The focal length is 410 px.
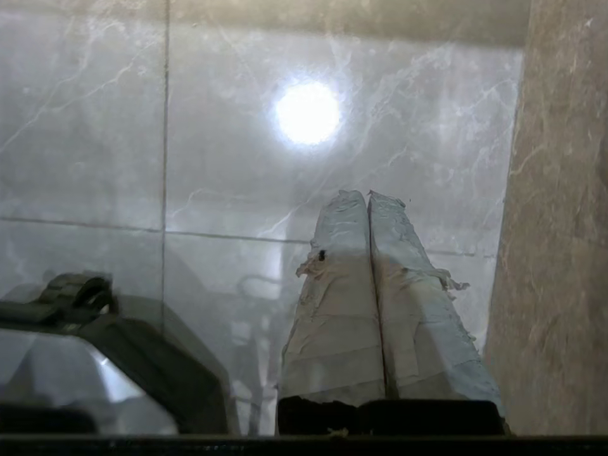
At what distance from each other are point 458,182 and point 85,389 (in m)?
0.594

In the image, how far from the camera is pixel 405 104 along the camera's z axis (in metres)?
0.644

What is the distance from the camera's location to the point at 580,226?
45.8 centimetres

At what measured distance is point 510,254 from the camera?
62.1 cm

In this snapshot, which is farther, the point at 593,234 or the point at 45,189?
the point at 45,189

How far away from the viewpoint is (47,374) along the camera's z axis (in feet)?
1.573

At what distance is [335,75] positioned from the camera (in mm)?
644

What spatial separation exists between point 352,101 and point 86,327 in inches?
19.21

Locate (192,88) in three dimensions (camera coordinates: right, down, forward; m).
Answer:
(-0.174, -0.221, 0.660)

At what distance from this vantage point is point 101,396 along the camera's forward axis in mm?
485

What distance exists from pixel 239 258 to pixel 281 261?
0.231 ft

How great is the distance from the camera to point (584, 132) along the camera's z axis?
460 mm

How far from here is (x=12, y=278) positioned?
2.378 ft

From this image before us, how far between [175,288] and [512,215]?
568 millimetres

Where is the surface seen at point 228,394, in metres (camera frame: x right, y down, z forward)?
(-0.133, 0.299, 0.741)

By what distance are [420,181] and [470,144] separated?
0.100 m

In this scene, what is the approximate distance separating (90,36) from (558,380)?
32.70 inches

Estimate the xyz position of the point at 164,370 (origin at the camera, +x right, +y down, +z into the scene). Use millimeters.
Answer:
(-182, 187, 547)

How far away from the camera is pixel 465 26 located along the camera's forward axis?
2.041 ft

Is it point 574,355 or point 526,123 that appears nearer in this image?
point 574,355
